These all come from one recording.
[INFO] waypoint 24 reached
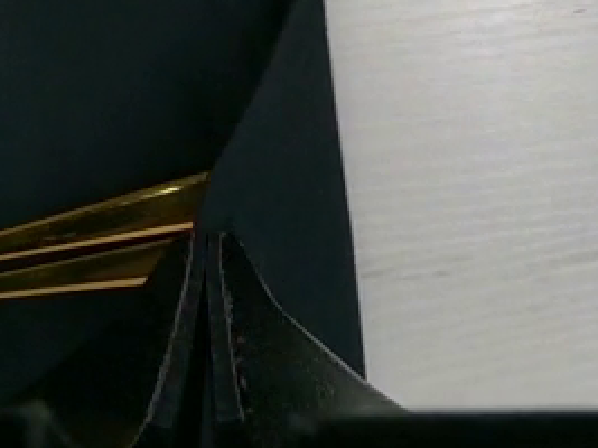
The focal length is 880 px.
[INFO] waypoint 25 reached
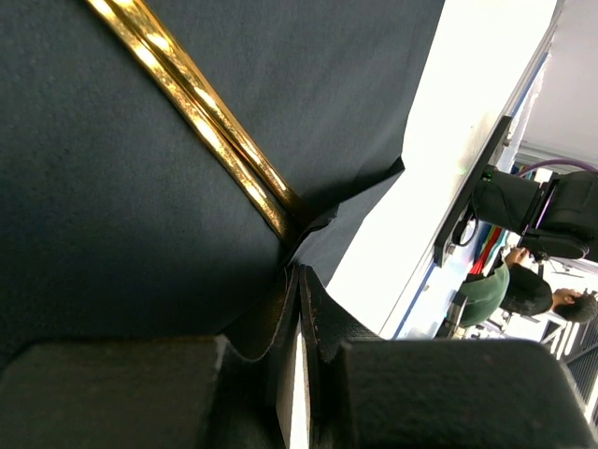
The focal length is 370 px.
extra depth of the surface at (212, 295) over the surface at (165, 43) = 43 mm
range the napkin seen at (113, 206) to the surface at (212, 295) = 47 mm
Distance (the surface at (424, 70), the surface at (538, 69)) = 490 mm
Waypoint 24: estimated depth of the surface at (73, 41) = 176 mm
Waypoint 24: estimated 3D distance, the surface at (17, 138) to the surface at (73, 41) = 24 mm
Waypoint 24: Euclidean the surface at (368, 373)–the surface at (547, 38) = 83 mm
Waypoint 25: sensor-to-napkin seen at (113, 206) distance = 72 mm
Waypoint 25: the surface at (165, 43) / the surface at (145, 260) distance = 46 mm
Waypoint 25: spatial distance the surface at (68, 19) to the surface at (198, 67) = 25 mm
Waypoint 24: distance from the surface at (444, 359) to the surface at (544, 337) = 24 mm
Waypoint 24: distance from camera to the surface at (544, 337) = 209 mm
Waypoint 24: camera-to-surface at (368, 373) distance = 205 mm
